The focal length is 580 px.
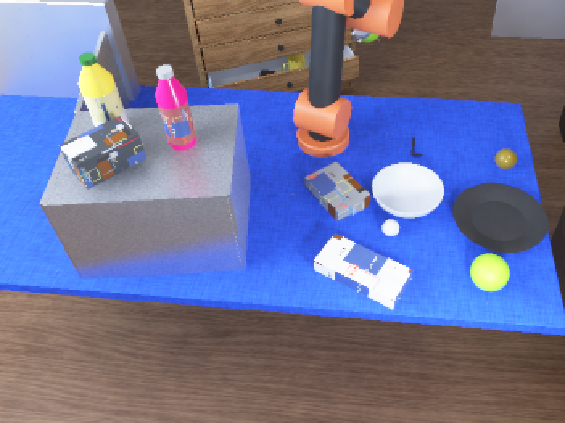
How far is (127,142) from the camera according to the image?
115.5cm

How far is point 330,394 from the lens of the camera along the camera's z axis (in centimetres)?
180.0

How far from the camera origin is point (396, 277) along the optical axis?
120.7 cm

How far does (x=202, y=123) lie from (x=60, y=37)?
0.63 metres

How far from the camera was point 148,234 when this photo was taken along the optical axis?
1.20 metres

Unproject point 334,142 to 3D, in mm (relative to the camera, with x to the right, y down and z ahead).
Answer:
(136, -183, 1509)

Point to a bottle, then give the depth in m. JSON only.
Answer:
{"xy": [98, 90], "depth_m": 1.166}

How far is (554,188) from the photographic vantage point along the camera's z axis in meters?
2.29

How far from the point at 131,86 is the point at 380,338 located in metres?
1.12

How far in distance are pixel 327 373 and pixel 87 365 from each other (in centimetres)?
77.6

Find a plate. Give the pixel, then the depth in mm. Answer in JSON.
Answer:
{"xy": [501, 217], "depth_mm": 1333}

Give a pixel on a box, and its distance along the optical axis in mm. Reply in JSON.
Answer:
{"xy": [362, 271], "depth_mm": 1225}

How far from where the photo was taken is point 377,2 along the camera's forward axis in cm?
129.2

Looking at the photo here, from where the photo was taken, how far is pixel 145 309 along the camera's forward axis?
2.07 m

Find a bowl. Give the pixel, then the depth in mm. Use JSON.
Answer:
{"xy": [408, 190], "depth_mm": 1415}

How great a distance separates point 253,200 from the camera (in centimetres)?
143.9

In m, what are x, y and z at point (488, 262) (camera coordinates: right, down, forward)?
(0.425, 0.107, 1.168)

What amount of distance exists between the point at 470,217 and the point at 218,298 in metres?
0.61
